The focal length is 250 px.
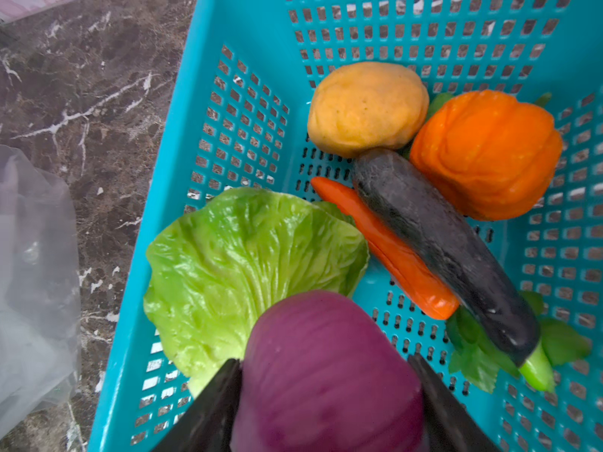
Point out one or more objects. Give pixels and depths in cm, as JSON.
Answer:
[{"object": "purple onion", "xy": [328, 352], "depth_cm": 7.1}, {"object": "cabbage", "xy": [235, 254], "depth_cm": 13.0}]

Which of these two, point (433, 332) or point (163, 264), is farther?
point (433, 332)

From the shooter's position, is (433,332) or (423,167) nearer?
(423,167)

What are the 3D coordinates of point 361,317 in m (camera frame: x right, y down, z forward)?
(0.020, 0.028, 0.081)

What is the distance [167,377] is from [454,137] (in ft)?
0.77

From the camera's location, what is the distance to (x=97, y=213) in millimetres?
342

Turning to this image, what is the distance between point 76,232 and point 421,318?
1.370 ft

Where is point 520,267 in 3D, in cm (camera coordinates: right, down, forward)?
(15.3, 2.8, 16.6)

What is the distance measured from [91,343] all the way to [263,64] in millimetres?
347

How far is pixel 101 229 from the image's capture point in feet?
1.10

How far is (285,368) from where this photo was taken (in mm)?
72

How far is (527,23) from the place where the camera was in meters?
0.14

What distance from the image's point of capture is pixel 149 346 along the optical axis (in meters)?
0.16

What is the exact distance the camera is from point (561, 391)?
122 mm

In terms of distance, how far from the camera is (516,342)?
11.9 centimetres

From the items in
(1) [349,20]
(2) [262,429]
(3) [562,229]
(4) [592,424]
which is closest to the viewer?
(2) [262,429]

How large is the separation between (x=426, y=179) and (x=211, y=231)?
0.13 meters

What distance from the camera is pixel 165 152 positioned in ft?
0.54
